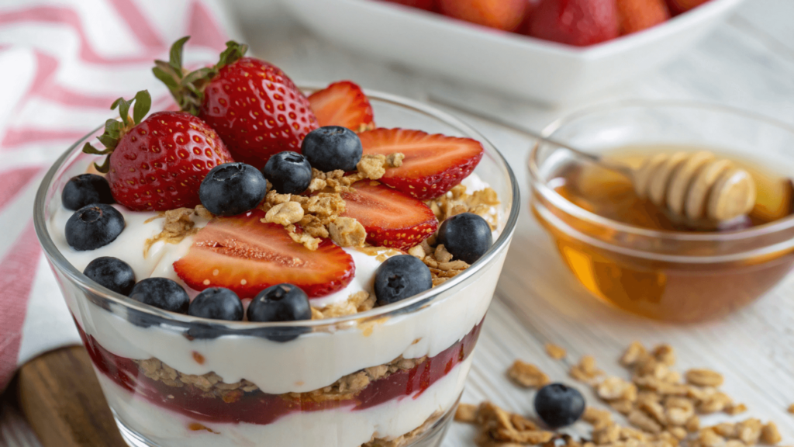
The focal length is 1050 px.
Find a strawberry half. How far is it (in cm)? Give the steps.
Pixel: (261, 259)
Endpoints: (174, 262), (355, 268)
Size in the image = √((355 − 174)² + (268 − 262)²) = 181 px
Real size ≈ 3.8 cm
Distance = focal length × real size / size in the image = 1050 × 3.8 / 181 = 22.0 cm
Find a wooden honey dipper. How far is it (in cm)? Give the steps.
Pixel: (694, 186)
Endpoints: (603, 164), (754, 199)
Size in the image = √((754 − 603)² + (199 − 164)²) = 155 px
Real size ≈ 4.9 cm
Distance = focal length × real size / size in the image = 1050 × 4.9 / 155 = 33.2 cm
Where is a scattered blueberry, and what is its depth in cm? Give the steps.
Pixel: (232, 188)
Endpoints: (198, 196), (266, 181)
Size in the image = √((266 − 198)² + (196 − 181)²) = 70 px
Real size ≈ 1.5 cm
Distance = focal length × real size / size in the image = 1050 × 1.5 / 70 = 22.5 cm
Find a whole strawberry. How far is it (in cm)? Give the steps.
Pixel: (242, 102)
Endpoints: (157, 61), (304, 136)
Size in the image = √((304 − 157)² + (136 − 61)²) = 165 px
Real size ≈ 4.0 cm
Distance = focal length × real size / size in the image = 1050 × 4.0 / 165 = 25.5 cm
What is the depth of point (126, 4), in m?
0.42
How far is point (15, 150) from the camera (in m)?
0.34
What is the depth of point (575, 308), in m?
0.34
